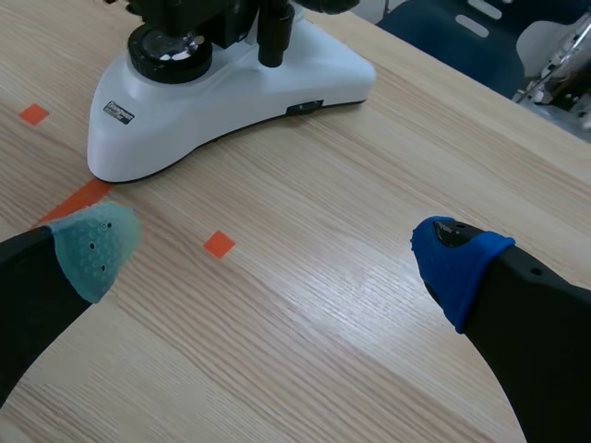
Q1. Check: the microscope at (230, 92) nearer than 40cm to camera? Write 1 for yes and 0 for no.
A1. 1

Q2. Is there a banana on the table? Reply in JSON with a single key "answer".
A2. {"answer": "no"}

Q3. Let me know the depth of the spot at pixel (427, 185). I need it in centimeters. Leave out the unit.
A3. 37.9

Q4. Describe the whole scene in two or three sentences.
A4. A white and black microscope stands on a light wood-grain table marked with pieces of orange-red tape. Two dark gripper fingers, one with a teal covering and one with a blue covering, reach in from the lower corners. Part of a dark blue chair is visible beyond the table at the top right.

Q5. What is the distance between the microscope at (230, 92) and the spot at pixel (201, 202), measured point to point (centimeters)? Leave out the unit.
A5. 9.7

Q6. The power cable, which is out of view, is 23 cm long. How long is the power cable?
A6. 23 cm

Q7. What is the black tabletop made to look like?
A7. It's light tan, with wood grain

